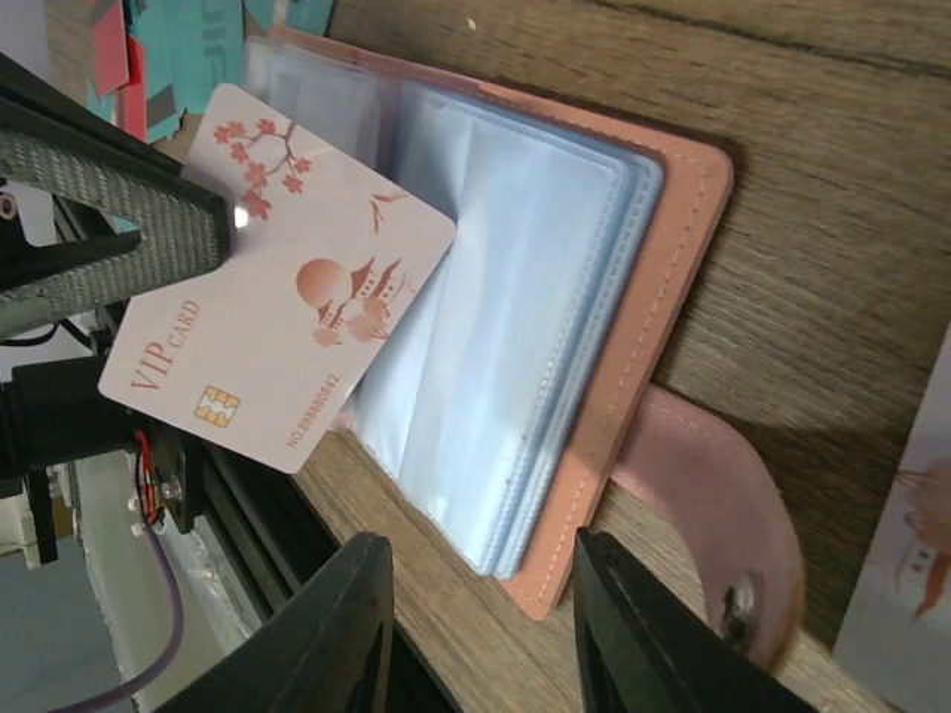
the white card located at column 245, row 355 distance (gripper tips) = 78 millimetres.
